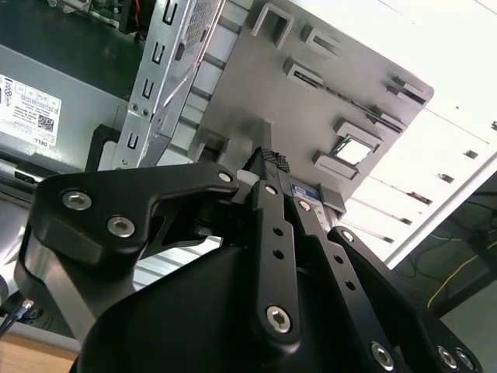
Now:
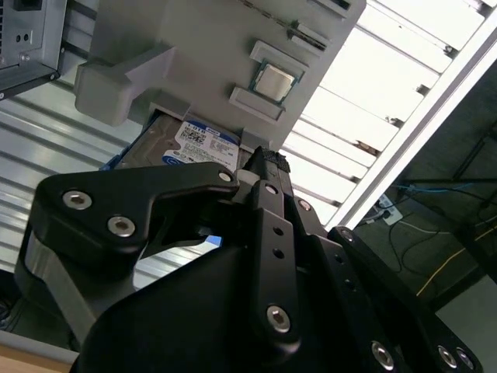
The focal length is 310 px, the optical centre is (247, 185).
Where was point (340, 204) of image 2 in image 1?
[392, 241]
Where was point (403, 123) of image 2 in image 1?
[452, 179]
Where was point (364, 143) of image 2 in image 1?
[418, 193]
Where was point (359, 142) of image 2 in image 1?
[413, 192]
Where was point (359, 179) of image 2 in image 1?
[411, 222]
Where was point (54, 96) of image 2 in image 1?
[163, 156]
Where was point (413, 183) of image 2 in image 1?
hidden
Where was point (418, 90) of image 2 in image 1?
[466, 154]
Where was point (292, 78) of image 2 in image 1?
[368, 149]
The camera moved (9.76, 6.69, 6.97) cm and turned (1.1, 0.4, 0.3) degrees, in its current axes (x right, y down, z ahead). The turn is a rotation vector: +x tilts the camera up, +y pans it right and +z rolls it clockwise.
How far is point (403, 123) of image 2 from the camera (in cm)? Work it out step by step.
Match in image 1: (452, 179)
Lens distortion: small
With the camera's turn undone = (452, 179) rotated by (-1.1, -0.4, -0.3) degrees = (449, 184)
Parallax in y = 184 - 123 = 61 px
Pixels from centre = 184 - 185 = -1 px
Depth = (focal length · move down - pixels from centre · move ahead) / parallax = (310 · 6.69 - (-1) · 6.97) / 61 = (2073.9 - (-6.97)) / 61 = 2080.87 / 61 = 34.1 cm
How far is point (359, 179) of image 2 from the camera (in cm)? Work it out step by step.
Match in image 1: (411, 222)
Lens distortion: small
With the camera's turn undone = (411, 222) rotated by (-1.1, -0.4, -0.3) degrees = (409, 227)
Parallax in x = 409 - 359 = 50 px
Pixels from centre = 409 - 247 = 162 px
Depth = (focal length · move right - pixels from centre · move ahead) / parallax = (310 · 9.76 - 162 · 6.97) / 50 = (3025.6 - 1129.14) / 50 = 1896.46 / 50 = 37.9 cm
